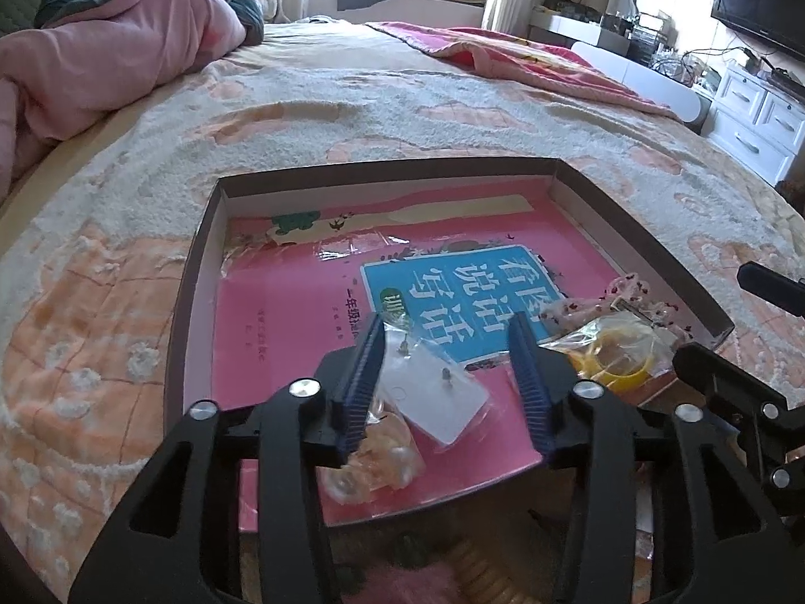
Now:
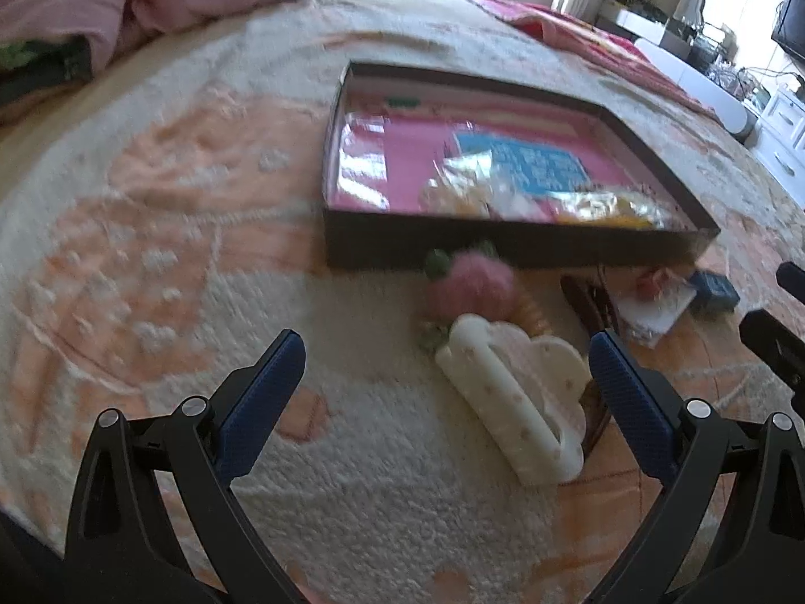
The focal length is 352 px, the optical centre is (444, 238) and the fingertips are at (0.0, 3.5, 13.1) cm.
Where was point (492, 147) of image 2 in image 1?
[416, 278]
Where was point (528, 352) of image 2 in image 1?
out of view
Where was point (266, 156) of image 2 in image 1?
[134, 354]
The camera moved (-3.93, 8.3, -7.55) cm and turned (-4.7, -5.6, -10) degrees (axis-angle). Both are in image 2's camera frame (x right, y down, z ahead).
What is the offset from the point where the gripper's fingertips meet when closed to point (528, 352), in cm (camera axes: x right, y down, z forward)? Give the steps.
In image 1: out of view, so can't triangulate
Estimated depth ~ 13.1 cm
Right of the camera ~ 3.3 cm
Down from the camera ~ 4.5 cm
From the fingertips = (right, down, depth) - fingertips = (3.3, 4.5, 13.1) - (0.0, 3.5, 13.1) = (3.3, 1.0, 0.0) cm
Would closing now pinch that exact spot? maybe
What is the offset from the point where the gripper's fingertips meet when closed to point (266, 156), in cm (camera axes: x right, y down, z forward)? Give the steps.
In image 1: (134, 354)
Lens distortion: too large to triangulate
Estimated depth ~ 22.5 cm
Right of the camera ~ -12.8 cm
Down from the camera ~ -5.9 cm
From the fingertips = (right, down, depth) - fingertips = (-12.8, -5.9, 22.5) - (0.0, 3.5, 13.1) = (-12.8, -9.4, 9.4) cm
Would closing now pinch that exact spot? no
